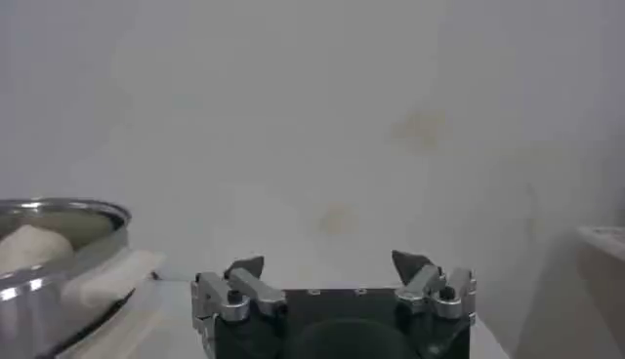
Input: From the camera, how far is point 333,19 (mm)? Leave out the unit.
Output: 528
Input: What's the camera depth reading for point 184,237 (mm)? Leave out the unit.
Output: 631
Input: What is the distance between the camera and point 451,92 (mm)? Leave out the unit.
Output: 541
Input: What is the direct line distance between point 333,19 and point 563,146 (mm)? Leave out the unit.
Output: 457
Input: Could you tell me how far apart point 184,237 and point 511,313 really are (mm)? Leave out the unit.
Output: 663
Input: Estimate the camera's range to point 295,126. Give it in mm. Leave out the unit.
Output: 570
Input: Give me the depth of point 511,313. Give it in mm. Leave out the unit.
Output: 619
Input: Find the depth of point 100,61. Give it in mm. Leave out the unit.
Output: 572
